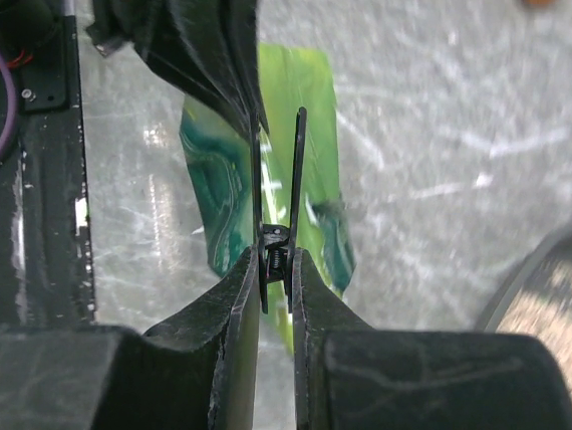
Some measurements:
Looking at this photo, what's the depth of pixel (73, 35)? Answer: 44.4 cm
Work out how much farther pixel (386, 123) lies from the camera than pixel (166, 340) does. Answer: 37.0 cm
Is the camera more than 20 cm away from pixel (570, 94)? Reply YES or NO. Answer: YES
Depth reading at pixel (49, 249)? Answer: 39.2 cm
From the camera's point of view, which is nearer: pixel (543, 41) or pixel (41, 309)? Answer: Pixel (41, 309)
